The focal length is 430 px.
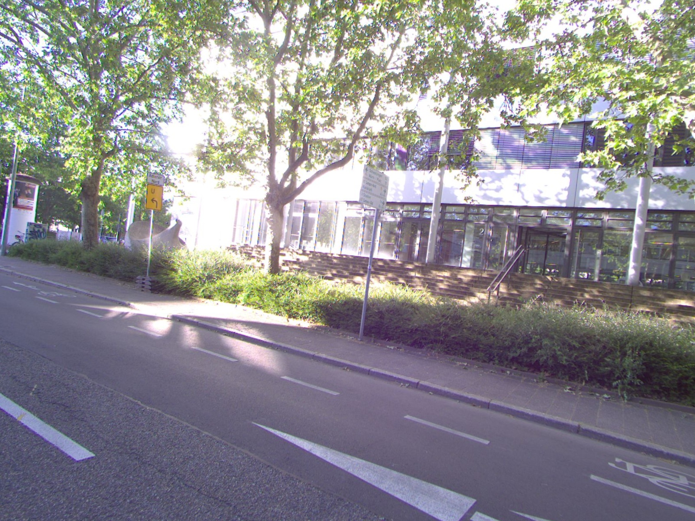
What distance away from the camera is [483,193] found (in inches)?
833

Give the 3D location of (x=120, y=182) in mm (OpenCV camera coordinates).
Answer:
(-12021, -3991, 23350)

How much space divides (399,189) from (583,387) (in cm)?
1777

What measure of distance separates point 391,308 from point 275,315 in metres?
3.13

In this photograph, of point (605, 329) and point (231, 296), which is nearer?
point (605, 329)

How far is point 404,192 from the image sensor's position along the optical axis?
2357 centimetres

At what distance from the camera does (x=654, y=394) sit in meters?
6.54

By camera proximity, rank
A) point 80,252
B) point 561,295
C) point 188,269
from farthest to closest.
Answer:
point 80,252, point 561,295, point 188,269

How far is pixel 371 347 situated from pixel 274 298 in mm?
3403

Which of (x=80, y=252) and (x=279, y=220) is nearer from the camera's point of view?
(x=279, y=220)

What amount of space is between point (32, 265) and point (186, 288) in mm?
9469

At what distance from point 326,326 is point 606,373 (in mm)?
5790

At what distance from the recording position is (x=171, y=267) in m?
13.8

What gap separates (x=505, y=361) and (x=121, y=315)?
26.2ft

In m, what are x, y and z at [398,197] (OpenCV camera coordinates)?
(2.85, -3.33, 23.69)

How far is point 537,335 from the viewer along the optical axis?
303 inches

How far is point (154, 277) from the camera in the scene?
13.4 meters

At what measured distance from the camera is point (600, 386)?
273 inches

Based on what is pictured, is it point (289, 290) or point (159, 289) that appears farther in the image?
point (159, 289)

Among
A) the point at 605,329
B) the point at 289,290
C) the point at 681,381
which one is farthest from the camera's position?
the point at 289,290

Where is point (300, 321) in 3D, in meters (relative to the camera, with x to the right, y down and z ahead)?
(-1.13, 1.43, 10.48)

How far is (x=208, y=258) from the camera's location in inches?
526

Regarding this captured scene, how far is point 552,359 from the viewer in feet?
23.8
